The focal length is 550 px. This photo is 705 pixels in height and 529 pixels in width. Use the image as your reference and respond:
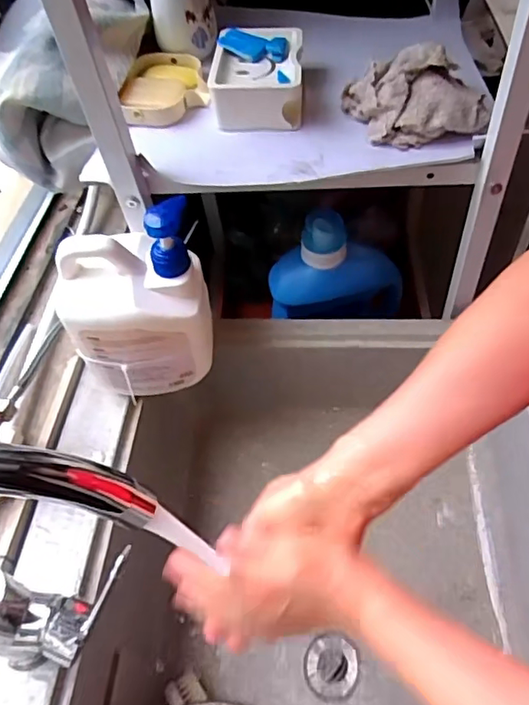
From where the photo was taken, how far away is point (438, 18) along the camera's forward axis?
692mm

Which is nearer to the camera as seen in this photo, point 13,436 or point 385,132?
point 385,132

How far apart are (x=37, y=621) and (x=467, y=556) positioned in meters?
0.51

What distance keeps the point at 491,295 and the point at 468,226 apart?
242 mm

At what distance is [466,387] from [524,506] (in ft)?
1.05

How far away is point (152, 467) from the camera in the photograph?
2.616 ft

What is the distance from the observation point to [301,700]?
26.60 inches

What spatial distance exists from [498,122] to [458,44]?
0.35 meters

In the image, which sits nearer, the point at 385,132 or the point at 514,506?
the point at 385,132

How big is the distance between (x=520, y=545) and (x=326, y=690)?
27.4cm

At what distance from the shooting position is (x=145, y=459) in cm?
78.8

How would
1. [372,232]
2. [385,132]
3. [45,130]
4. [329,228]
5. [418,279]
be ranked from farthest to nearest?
[418,279] > [372,232] > [329,228] > [45,130] > [385,132]

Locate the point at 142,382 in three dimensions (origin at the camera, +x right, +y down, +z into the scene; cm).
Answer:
(-13.1, 2.8, 62.4)

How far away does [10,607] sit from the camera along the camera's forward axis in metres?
0.48

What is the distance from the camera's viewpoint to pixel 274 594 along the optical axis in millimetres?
417

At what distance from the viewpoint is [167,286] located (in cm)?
55.4

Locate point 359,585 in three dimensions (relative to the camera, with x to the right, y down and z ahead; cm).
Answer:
(6.7, 15.8, 40.1)

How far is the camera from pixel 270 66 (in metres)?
0.59

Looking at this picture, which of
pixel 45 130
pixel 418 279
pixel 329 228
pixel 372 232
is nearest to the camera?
pixel 45 130

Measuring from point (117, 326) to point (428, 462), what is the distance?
1.020ft

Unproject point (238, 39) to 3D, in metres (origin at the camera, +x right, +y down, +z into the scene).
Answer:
(-0.032, -0.369, 0.603)

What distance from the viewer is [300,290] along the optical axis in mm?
753

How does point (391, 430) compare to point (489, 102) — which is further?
point (489, 102)
